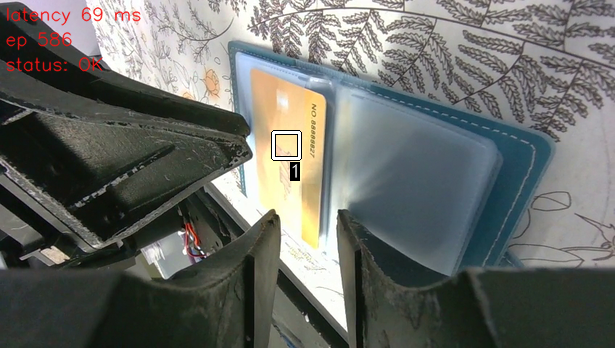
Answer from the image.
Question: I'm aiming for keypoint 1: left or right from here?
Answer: left

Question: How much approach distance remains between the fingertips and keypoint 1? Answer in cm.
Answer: 3 cm

